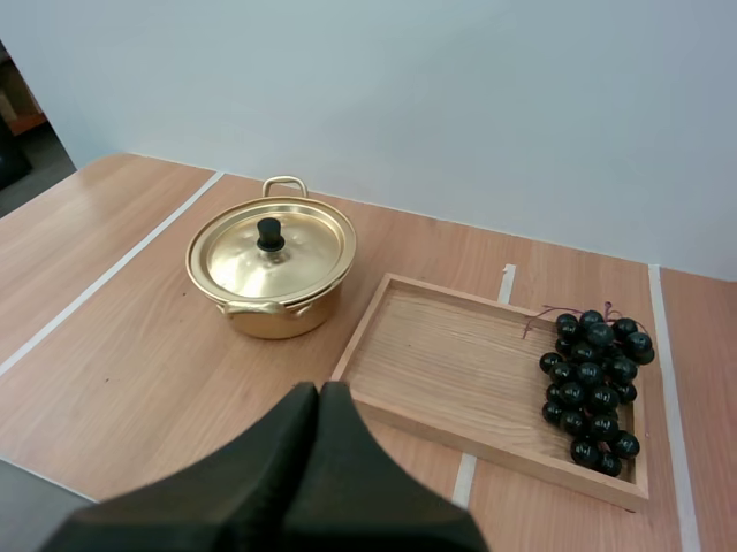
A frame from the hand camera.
Compute the depth of point [257, 99] in camera coordinates. Answer in inches. No need to be exact. Answer in JSON.
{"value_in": 23}
Compute the depth of point [266, 343] in camera coordinates. Answer in inches. No need to be exact. Answer in JSON.
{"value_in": 18}
How far does point [519, 332] lie from the point of view of this shot? Answer in inches. No need to be exact. Answer in JSON.
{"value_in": 18}
Could you tell me how far apart point [266, 343] and point [172, 309] really are? Answer in inches. No need to be exact. Answer in JSON.
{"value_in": 5}
